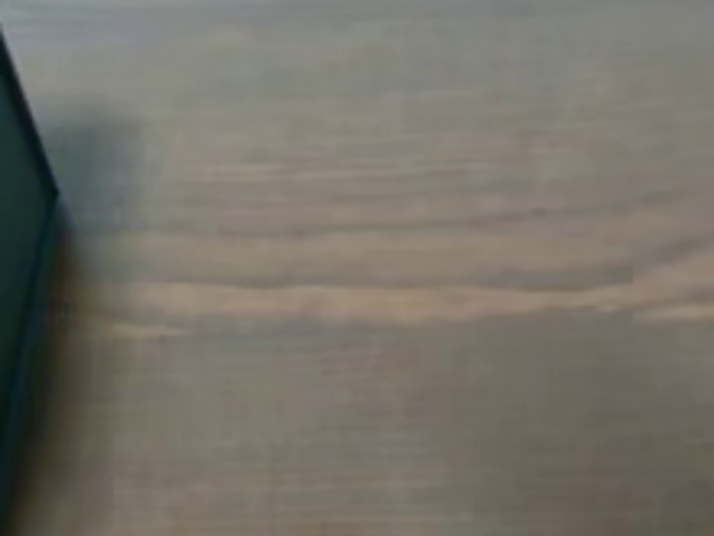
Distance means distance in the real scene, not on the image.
<question>Now find how far point (572, 384) is from point (556, 381).</question>
<answer>A straight line from point (556, 381) to point (572, 384) would be 0.5 cm long.</answer>
<question>Now find how far point (128, 511) is from point (303, 326).</question>
<answer>A straight line from point (303, 326) to point (128, 511) would be 7.9 cm long.</answer>
<question>Now find how far point (404, 196) is from point (686, 514).</question>
<answer>A straight line from point (686, 514) to point (404, 196) would be 15.7 cm long.</answer>
<question>What is the distance between the camera and point (404, 196)?</question>
<answer>The camera is separated from point (404, 196) by 37.6 cm.</answer>
